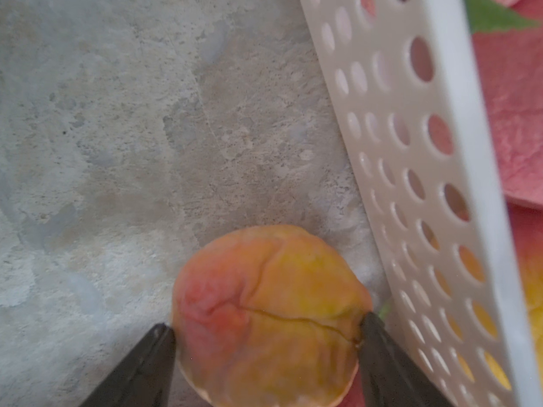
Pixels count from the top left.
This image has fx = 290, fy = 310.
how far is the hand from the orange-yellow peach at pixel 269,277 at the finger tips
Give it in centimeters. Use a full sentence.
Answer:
The gap from the gripper tips to the orange-yellow peach at pixel 269,277 is around 1.9 centimeters.
